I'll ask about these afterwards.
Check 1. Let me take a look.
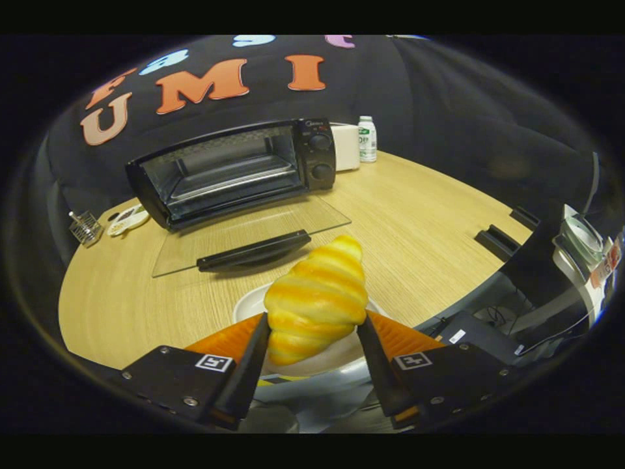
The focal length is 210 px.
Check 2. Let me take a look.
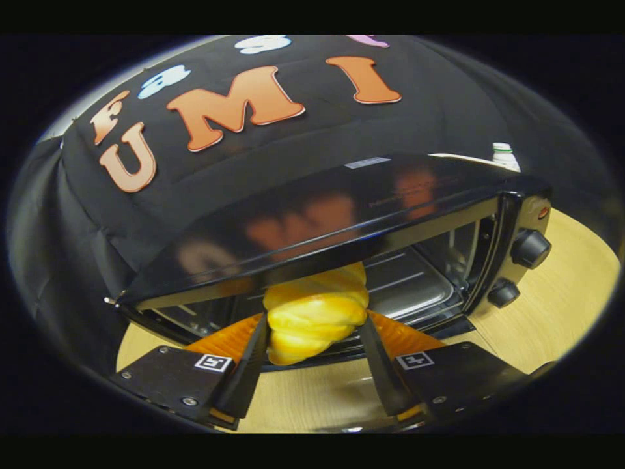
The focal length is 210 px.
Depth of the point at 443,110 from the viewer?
About 0.552 m

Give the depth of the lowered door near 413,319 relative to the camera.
About 0.168 m

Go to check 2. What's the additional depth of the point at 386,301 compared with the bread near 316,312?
About 0.067 m

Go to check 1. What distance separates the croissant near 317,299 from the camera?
About 0.115 m

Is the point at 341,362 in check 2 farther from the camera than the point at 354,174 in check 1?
No

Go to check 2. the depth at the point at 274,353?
About 0.123 m

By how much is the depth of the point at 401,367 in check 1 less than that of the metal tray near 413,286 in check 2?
0.122 m

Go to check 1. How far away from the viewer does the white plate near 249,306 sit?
About 0.208 m

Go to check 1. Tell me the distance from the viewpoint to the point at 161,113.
About 0.598 m

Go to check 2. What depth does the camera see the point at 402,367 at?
About 0.064 m

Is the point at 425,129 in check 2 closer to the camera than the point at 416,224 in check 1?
No

